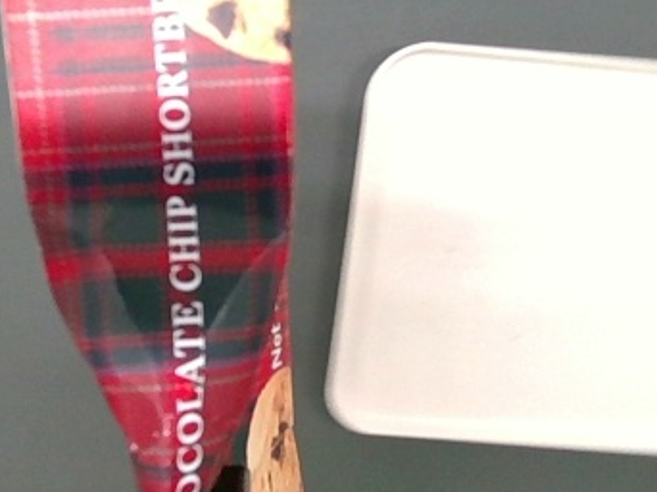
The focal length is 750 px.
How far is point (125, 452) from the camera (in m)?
0.53
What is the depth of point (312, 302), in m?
0.50
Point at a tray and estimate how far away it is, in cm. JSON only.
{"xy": [594, 256], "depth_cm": 48.8}
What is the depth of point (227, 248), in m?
0.10
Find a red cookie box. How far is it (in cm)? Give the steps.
Location: (154, 131)
Endpoints: (38, 240), (291, 221)
Size in pixels = sqrt((291 - 38)^2 + (240 - 221)^2) = 254 px
Physical size ≈ 3.4 cm
Distance from the camera = focal length * physical size / size in pixels = 750 * 3.4 / 254 = 10.0 cm
